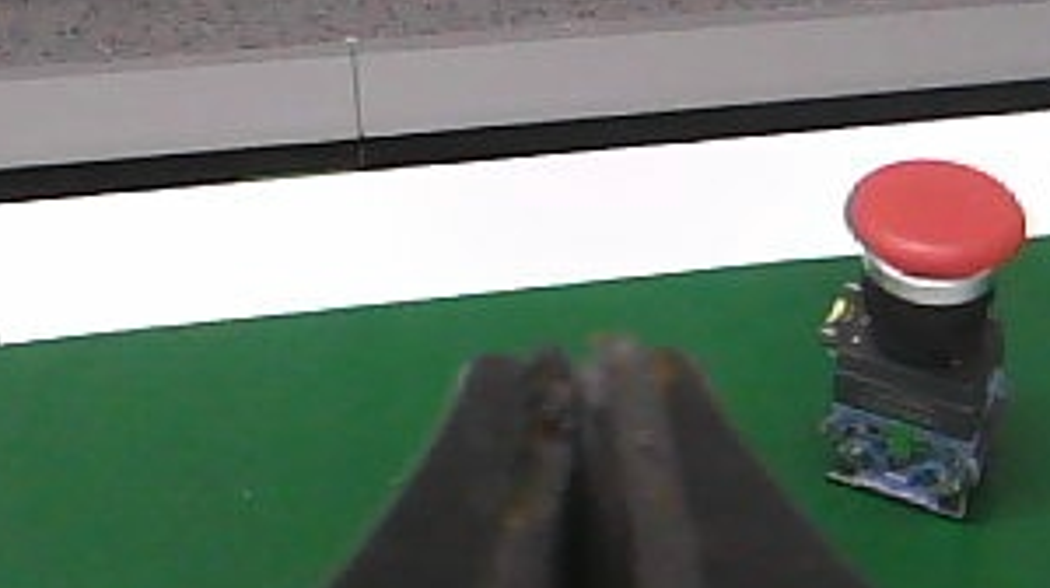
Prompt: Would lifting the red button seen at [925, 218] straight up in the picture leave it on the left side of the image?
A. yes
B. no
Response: B

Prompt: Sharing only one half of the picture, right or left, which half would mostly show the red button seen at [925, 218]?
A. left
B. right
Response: B

